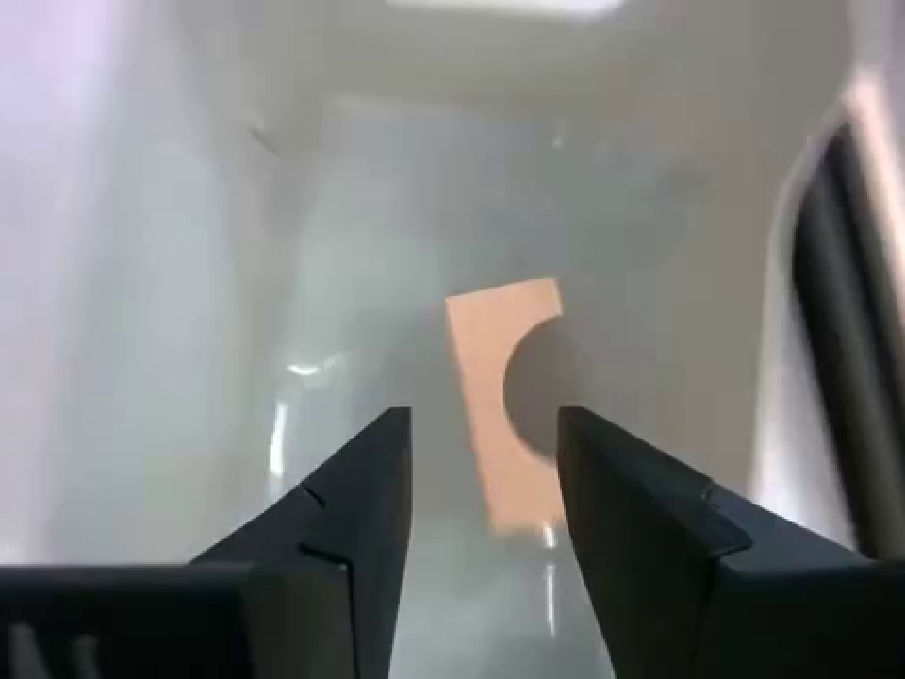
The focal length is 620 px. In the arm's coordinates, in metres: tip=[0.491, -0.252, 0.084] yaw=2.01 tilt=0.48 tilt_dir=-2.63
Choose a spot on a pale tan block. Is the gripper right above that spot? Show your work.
Pale tan block: pixel (487, 400)
Spot straight below the gripper: (487, 429)
Gap right in the image ≈ 0.000 m
Gap up in the image ≈ 0.009 m
Image right, in the arm's axes = (cos(yaw), sin(yaw)) = (cos(2.01), sin(2.01)) = (-0.425, 0.905)
Image up, in the arm's axes = (-sin(yaw), cos(yaw)) = (-0.905, -0.425)
Move = gap right · image right + gap up · image up = 0.000 · (-0.425, 0.905) + 0.009 · (-0.905, -0.425) = (-0.008, -0.004) m
New position = tip + move = (0.491, -0.252) + (-0.008, -0.004) = (0.483, -0.256) m
Distance to move = √((-0.008)² + (-0.004)²) = 0.009 m
Lined up (within 0.02 m)? 0.009 < 0.02, so yes
